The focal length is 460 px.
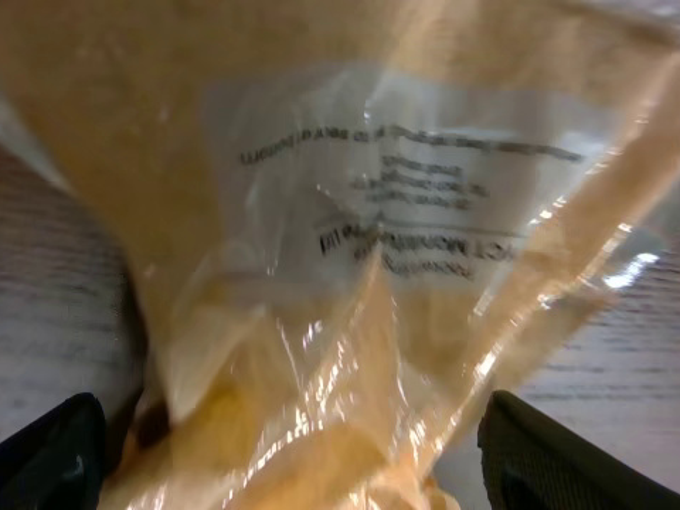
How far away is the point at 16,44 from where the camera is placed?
73 mm

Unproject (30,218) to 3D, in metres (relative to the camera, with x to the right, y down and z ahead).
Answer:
(-0.063, -0.007, 0.089)

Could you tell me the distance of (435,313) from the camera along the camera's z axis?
0.11m

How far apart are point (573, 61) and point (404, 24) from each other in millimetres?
36

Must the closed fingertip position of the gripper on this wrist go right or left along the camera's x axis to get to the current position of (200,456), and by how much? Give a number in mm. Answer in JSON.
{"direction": "left", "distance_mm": 22}

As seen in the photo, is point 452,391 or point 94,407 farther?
point 452,391

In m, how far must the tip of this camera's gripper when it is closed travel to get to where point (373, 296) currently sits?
0.03

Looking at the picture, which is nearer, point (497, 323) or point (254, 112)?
point (254, 112)

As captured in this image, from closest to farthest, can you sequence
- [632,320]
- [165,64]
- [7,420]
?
[165,64] → [7,420] → [632,320]

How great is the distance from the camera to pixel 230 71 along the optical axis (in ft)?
0.27

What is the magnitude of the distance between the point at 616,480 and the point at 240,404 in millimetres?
67

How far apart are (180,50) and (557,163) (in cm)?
7.9

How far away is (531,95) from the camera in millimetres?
94

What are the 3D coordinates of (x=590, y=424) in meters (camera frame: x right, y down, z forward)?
(0.080, 0.055, 0.153)

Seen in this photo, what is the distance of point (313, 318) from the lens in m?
0.10

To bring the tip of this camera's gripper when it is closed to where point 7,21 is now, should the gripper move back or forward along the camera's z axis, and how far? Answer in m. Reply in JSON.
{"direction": "back", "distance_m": 0.023}

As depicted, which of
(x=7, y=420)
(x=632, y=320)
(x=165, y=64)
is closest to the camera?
(x=165, y=64)

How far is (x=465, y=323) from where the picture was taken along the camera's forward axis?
0.11 metres

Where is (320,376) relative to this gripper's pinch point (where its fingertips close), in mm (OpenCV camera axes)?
(3, -8, 4)

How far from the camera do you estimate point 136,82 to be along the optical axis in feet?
0.27

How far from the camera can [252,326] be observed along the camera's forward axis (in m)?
0.10

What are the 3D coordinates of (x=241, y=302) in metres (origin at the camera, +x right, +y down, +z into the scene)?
(-0.021, 0.010, 0.096)

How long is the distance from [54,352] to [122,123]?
2.32 inches

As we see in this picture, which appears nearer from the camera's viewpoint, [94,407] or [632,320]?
[94,407]

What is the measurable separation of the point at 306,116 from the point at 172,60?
0.085 feet

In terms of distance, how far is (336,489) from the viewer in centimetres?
10.4

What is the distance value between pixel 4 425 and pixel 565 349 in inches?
6.01
